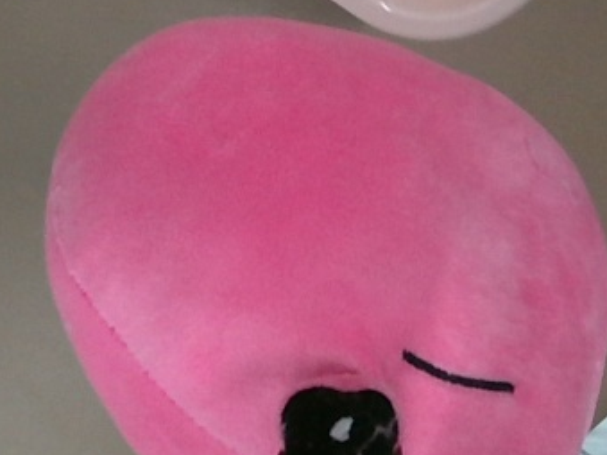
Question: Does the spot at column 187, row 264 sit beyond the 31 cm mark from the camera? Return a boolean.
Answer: False

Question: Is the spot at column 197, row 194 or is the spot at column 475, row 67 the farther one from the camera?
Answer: The spot at column 475, row 67.

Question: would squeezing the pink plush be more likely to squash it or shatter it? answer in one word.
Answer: squash

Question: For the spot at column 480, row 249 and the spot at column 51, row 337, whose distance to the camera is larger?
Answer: The spot at column 51, row 337.

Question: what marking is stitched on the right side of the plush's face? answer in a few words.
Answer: a short, slightly curved black line

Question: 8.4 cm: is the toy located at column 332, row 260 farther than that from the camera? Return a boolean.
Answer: True

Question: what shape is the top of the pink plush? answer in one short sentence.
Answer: it's broad and rounded, a bit like an egg.

